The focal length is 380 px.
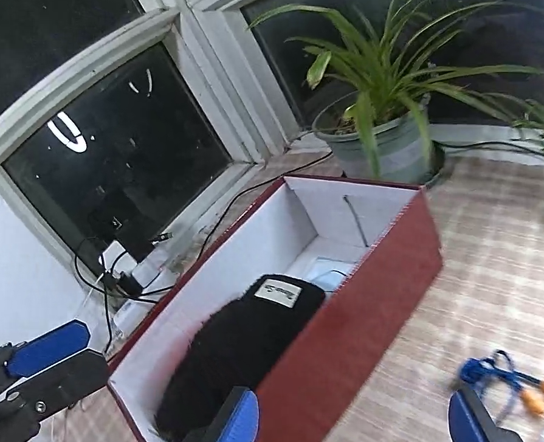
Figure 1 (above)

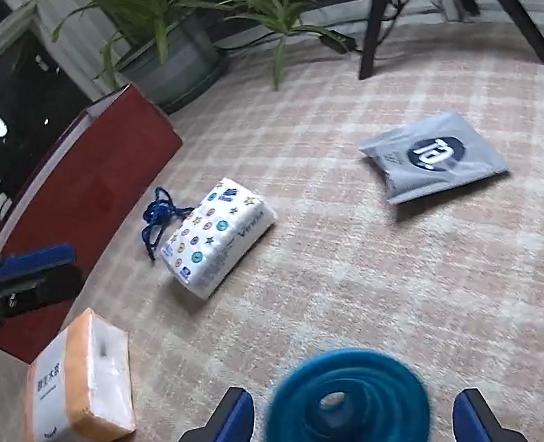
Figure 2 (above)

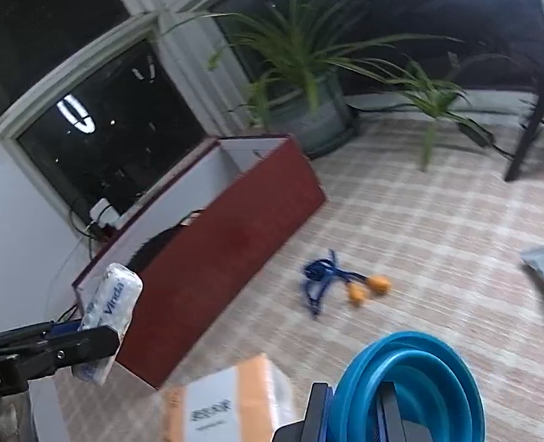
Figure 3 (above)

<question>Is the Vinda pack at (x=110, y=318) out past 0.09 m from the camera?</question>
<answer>yes</answer>
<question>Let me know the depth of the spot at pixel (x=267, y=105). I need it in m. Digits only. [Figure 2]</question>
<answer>0.391</answer>
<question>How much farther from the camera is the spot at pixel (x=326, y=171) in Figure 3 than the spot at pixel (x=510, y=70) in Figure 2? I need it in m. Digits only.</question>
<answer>0.294</answer>
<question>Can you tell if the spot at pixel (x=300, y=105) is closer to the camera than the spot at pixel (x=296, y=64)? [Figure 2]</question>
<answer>yes</answer>
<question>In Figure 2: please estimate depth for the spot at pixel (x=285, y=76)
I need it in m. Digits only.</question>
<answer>0.423</answer>
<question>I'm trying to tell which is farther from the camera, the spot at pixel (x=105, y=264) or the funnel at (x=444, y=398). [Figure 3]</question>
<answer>spot at pixel (x=105, y=264)</answer>
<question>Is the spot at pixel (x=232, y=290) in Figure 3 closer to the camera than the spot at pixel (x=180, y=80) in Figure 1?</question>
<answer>yes</answer>
